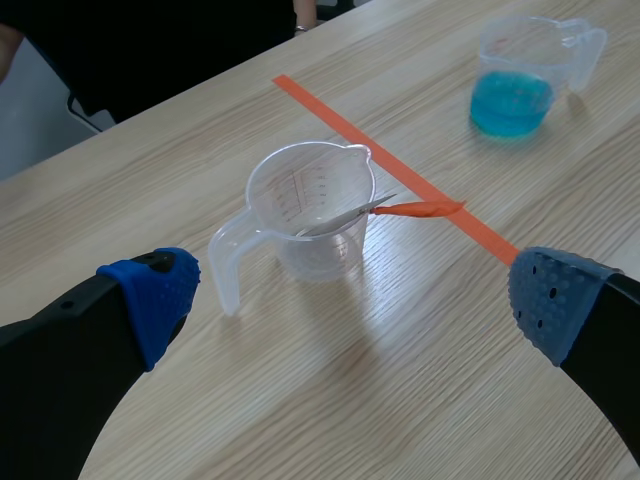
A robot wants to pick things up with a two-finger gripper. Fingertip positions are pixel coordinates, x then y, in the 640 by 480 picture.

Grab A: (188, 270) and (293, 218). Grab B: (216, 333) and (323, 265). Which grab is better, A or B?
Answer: A

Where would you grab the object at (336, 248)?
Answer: [[313, 224], [396, 203]]

